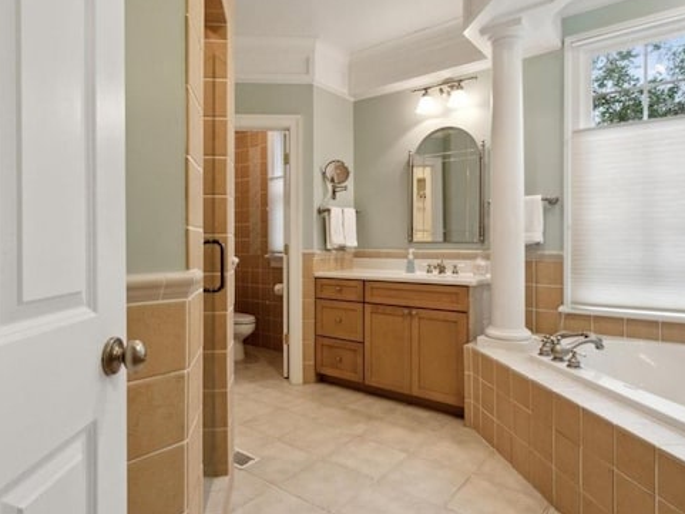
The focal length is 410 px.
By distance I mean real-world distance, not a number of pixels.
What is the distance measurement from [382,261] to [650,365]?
1854 millimetres

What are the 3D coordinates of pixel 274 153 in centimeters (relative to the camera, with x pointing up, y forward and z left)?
(109, 424, 73)

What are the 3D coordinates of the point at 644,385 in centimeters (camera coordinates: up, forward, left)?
(-68, 231, -159)

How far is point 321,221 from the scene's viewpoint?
3310 millimetres

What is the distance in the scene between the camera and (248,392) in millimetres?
2987

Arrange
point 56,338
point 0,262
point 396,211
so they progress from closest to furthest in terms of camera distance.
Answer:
point 0,262 < point 56,338 < point 396,211

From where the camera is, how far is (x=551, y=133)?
9.06ft

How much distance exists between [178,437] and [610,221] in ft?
8.78

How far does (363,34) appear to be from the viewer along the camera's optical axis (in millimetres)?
3127

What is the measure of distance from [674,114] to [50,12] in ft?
9.87

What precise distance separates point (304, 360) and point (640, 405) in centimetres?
218

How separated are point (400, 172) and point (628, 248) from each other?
164 cm

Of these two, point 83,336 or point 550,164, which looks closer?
point 83,336

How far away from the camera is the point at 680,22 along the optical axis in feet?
7.93

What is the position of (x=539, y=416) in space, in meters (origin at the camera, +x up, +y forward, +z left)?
(-0.69, 1.88, -0.85)

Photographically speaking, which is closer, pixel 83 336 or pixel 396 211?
pixel 83 336

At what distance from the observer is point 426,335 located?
8.98ft

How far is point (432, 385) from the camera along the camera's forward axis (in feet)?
8.85

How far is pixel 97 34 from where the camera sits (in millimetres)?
615

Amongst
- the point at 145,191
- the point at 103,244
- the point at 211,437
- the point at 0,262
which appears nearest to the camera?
the point at 0,262

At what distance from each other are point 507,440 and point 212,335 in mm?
1531

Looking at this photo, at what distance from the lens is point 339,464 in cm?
203

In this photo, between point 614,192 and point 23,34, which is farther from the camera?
point 614,192
